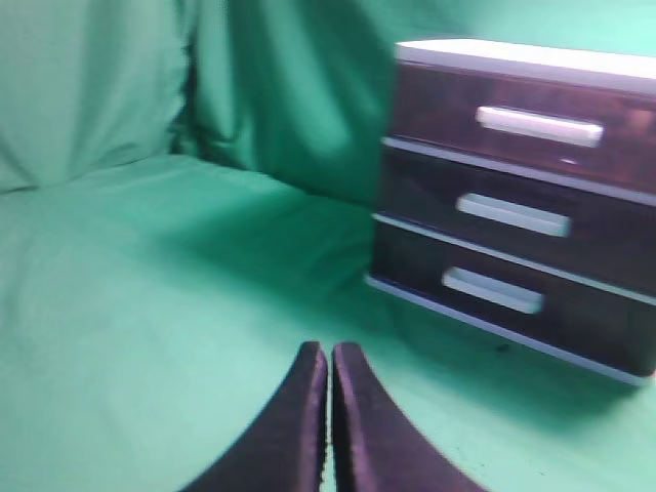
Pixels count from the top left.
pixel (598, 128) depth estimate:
43.4 centimetres.
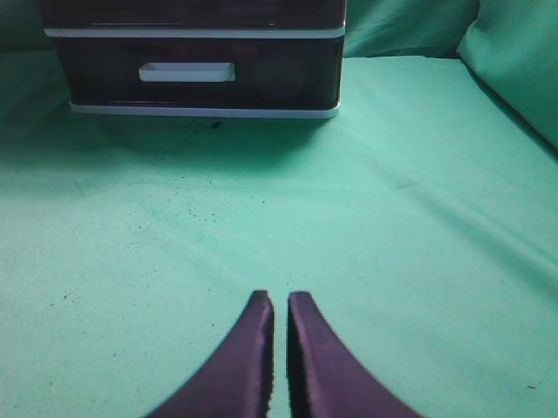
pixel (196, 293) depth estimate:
29.0 centimetres.
